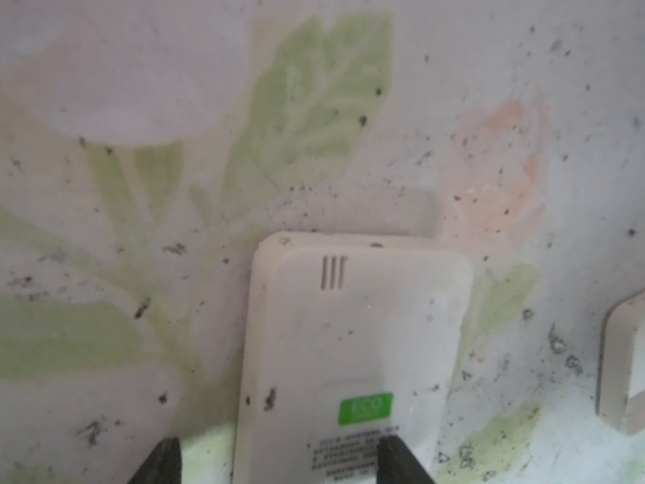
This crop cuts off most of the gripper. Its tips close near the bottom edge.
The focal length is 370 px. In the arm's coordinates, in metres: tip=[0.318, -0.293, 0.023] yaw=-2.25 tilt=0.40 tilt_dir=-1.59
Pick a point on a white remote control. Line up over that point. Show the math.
White remote control: at (351, 343)
Going straight down, the gripper lands at: (278, 464)
Offset right in the picture: about 0.016 m
Offset up in the picture: about 0.031 m
Picture right, in the arm's axes = (cos(yaw), sin(yaw)) = (cos(-2.25), sin(-2.25)) = (-0.628, -0.778)
Picture up, in the arm's axes = (-sin(yaw), cos(yaw)) = (0.778, -0.628)
Move = offset right * picture right + offset up * picture up = 0.016 * (-0.628, -0.778) + 0.031 * (0.778, -0.628) = (0.014, -0.032) m
Goal = tip + move = (0.318, -0.293) + (0.014, -0.032) = (0.332, -0.325) m
Distance to move = sqrt(0.014^2 + (-0.032)^2) = 0.035 m
Lined up to begin with (within 0.02 m)? 0.035 >= 0.02, so no
